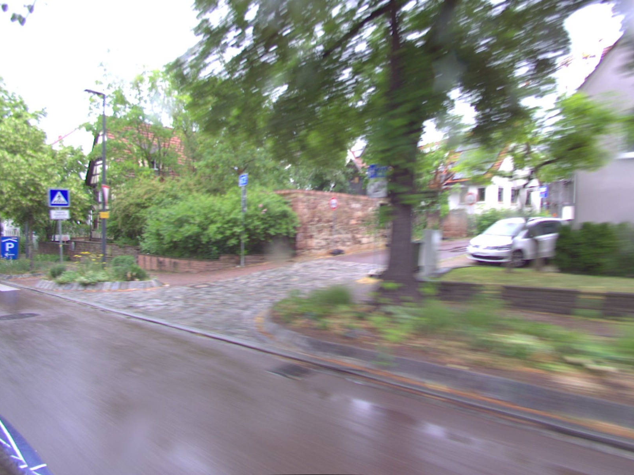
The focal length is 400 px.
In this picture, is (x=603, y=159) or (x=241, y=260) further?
(x=241, y=260)

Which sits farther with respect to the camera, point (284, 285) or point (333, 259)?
point (333, 259)

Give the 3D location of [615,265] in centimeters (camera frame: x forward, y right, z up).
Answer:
(984, 746, -67)

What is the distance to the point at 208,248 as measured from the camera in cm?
1647

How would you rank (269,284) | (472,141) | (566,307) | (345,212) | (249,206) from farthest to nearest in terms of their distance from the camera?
(345,212) > (249,206) > (269,284) > (472,141) > (566,307)

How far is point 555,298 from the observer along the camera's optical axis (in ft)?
23.1

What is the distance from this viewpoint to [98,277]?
12765 mm

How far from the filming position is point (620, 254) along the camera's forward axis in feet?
32.2

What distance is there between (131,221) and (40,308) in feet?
41.2

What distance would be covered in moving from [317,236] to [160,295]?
370 inches

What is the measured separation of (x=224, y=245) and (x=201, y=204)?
7.71ft

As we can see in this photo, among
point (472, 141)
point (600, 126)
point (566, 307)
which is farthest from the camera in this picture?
point (600, 126)

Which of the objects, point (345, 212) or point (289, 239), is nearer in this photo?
point (289, 239)

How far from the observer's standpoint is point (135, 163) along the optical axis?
26.0 metres

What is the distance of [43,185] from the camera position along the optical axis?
16.1m

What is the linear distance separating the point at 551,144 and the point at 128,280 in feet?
42.7

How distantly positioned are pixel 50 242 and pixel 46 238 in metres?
0.34

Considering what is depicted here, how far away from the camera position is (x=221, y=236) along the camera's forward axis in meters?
16.1

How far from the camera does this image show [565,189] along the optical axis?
127 ft

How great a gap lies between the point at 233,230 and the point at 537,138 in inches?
446

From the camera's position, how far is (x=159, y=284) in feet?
42.6

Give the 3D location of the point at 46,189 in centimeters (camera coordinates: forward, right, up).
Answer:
(1640, -1118, 194)

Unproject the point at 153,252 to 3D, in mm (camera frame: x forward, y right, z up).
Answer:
(18934, -7809, -715)
